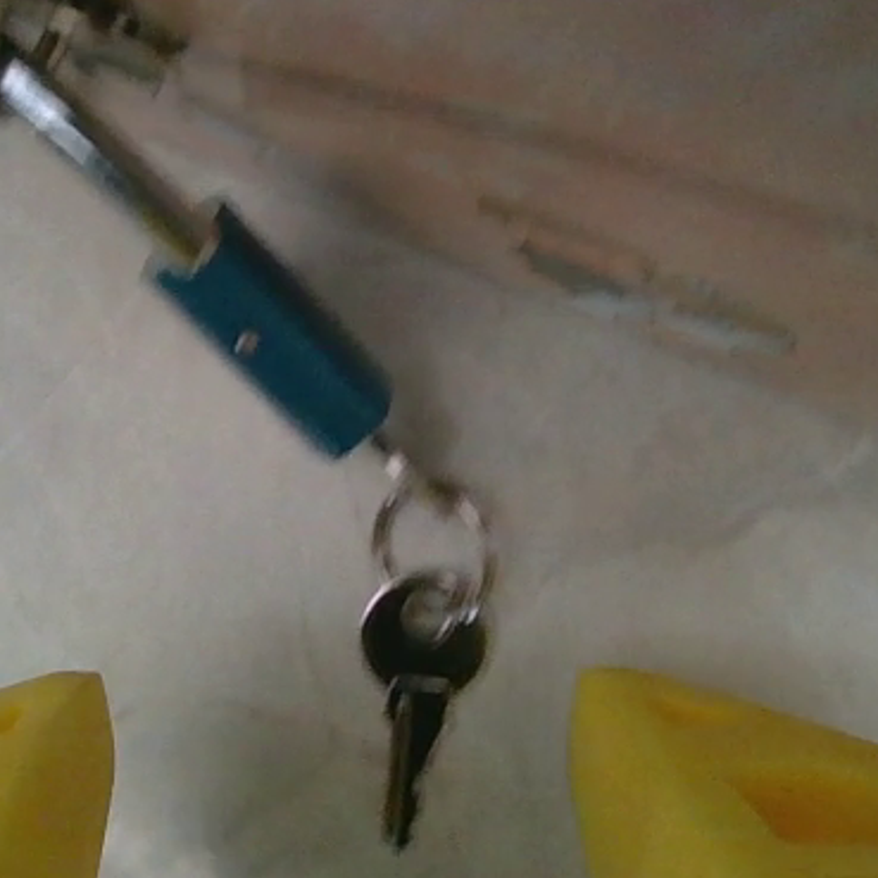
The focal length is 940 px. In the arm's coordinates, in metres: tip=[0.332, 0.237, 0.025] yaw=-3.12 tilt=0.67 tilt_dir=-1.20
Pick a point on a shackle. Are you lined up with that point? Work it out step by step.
Shackle: at (84, 141)
Going straight down, the gripper lands at: (366, 697)
Gap right in the image ≈ -0.005 m
Gap up in the image ≈ 0.044 m
Image right, in the arm's axes = (cos(yaw), sin(yaw)) = (cos(-3.12), sin(-3.12)) = (-1.000, -0.022)
Image up, in the arm's axes = (-sin(yaw), cos(yaw)) = (0.022, -1.000)
Move = gap right × image right + gap up × image up = -0.005 × (-1.000, -0.022) + 0.044 × (0.022, -1.000) = (0.006, -0.044) m
Target = tip + move = (0.332, 0.237) + (0.006, -0.044) = (0.338, 0.193) m
Length of the move = √(0.006² + (-0.044)²) = 0.044 m
Lined up (within 0.02 m)? 0.044 ≥ 0.02, so no
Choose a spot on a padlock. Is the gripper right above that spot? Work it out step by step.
Padlock: at (274, 329)
Going straight down, the gripper lands at: (366, 697)
Gap right in the image ≈ -0.001 m
Gap up in the image ≈ 0.037 m
Image right, in the arm's axes = (cos(yaw), sin(yaw)) = (cos(-3.12), sin(-3.12)) = (-1.000, -0.022)
Image up, in the arm's axes = (-sin(yaw), cos(yaw)) = (0.022, -1.000)
Move = gap right × image right + gap up × image up = -0.001 × (-1.000, -0.022) + 0.037 × (0.022, -1.000) = (0.002, -0.037) m
Target = tip + move = (0.332, 0.237) + (0.002, -0.037) = (0.334, 0.200) m
Length of the move = √(0.002² + (-0.037)²) = 0.037 m
Lined up (within 0.02 m)? 0.037 ≥ 0.02, so no
